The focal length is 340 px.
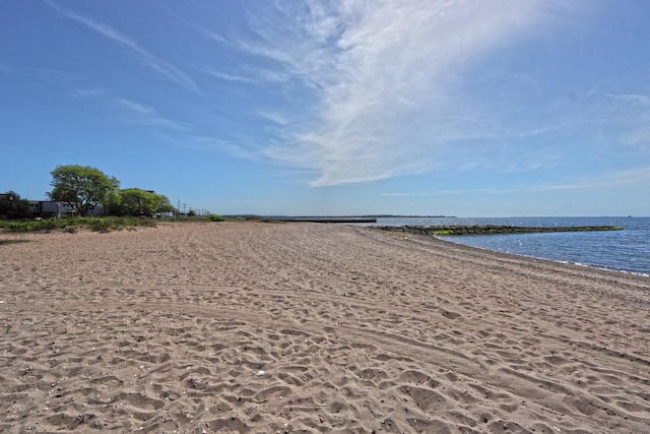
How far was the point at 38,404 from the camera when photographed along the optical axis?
11.4 feet

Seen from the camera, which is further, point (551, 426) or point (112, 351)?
point (112, 351)

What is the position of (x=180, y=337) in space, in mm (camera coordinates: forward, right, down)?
(5297, -2251, 1879)

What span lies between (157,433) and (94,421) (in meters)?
0.68

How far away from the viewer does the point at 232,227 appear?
4347 cm

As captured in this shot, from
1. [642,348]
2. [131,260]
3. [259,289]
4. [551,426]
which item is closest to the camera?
[551,426]

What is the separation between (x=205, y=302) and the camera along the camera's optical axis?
24.3 ft

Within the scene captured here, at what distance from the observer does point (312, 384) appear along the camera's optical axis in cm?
400

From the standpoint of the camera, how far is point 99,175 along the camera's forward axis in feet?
171

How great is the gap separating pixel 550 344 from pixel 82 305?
8670 mm

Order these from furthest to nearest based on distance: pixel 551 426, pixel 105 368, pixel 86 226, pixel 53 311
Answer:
pixel 86 226 > pixel 53 311 > pixel 105 368 > pixel 551 426

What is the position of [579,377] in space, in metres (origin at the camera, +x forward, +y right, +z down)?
(4.36, 3.26, 2.06)

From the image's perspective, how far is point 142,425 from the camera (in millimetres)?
3188

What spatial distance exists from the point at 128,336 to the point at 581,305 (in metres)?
9.62

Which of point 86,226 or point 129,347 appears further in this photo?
point 86,226

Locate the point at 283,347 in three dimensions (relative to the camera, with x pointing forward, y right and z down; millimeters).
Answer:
(5066, -612, 1934)

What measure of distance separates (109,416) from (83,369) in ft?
3.96

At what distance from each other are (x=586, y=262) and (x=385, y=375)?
20.8 m

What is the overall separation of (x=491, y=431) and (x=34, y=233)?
29.9 meters

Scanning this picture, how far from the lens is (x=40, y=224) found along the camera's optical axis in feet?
81.1

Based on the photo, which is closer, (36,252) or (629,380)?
(629,380)

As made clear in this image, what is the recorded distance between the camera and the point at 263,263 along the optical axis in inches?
510

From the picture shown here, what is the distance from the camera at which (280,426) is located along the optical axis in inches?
127
